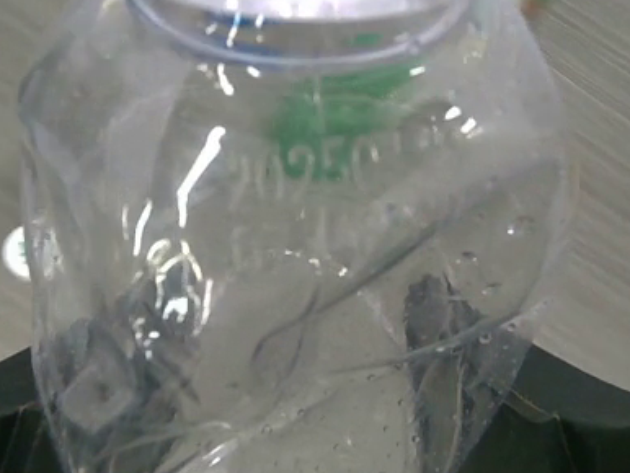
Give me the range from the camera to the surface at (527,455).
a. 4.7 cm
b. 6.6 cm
b
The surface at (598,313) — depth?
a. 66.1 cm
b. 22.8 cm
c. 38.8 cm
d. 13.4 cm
c
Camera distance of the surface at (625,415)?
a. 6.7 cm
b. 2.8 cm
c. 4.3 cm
a
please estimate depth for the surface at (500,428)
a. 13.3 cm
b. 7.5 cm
b
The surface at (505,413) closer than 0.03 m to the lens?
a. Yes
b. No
b
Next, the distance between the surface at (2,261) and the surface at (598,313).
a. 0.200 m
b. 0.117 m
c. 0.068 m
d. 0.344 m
d
